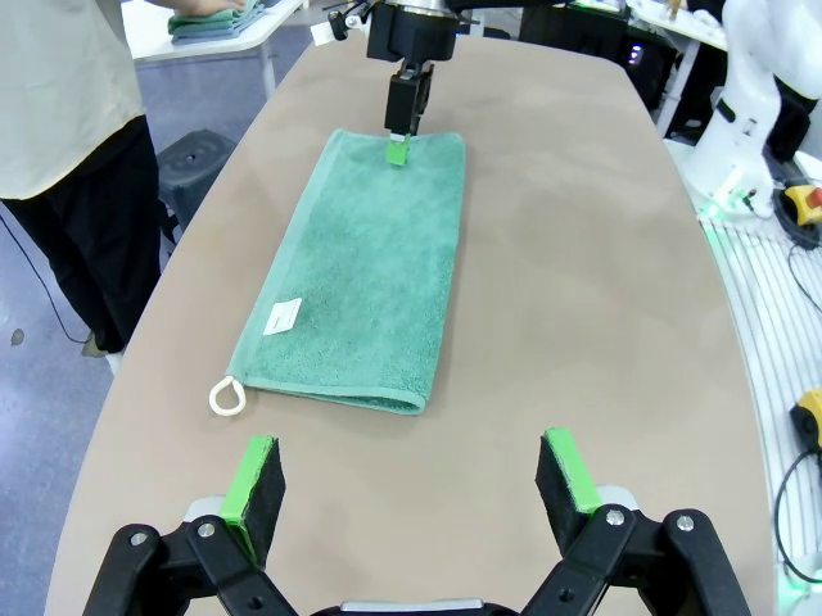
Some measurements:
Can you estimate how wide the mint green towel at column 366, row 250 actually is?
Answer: roughly 17.0 cm
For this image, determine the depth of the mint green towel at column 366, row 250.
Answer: roughly 43.5 cm
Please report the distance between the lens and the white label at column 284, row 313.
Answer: roughly 39.5 cm
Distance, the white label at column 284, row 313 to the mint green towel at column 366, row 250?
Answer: roughly 9.9 cm
